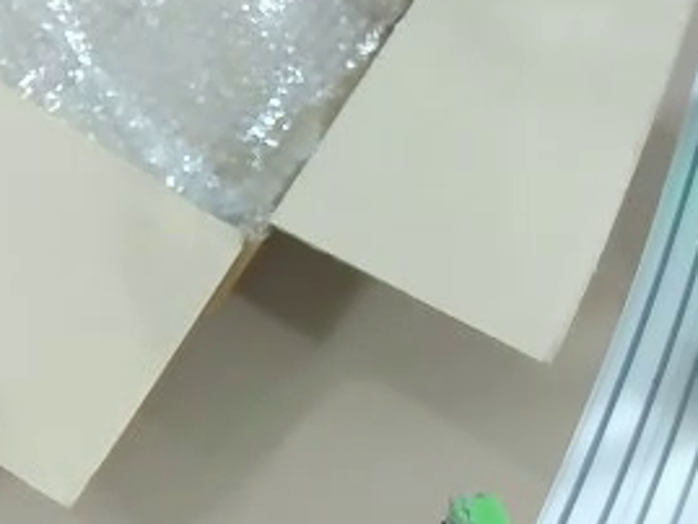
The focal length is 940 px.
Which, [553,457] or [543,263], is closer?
[543,263]

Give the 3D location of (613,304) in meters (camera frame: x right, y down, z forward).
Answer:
(0.158, 0.025, 0.546)

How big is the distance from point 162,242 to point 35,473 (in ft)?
0.347

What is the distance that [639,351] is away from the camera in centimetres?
71.7

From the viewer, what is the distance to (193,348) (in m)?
0.455

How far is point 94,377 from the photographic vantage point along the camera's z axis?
0.358 meters

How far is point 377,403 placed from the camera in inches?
18.78

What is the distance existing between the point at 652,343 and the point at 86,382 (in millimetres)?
504

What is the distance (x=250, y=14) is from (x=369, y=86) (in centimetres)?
14.6

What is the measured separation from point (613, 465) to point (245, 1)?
1.387ft

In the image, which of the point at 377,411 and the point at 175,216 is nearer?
the point at 175,216

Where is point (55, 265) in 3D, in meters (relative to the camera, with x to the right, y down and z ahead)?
(-0.115, 0.001, 0.358)

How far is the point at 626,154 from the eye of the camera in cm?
39.9

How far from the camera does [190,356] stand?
17.86 inches

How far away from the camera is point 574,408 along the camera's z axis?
51.4 centimetres

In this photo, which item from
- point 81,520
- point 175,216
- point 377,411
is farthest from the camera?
point 377,411

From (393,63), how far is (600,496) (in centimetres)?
40.0

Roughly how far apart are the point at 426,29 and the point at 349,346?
6.47 inches

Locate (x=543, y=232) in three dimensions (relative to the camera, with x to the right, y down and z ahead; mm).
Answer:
(79, -12, 376)

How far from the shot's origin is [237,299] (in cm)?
47.2

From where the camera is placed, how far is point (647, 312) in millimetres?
731

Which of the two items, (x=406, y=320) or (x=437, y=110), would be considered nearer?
(x=437, y=110)

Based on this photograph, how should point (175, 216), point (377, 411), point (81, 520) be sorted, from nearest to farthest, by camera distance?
point (175, 216) < point (81, 520) < point (377, 411)
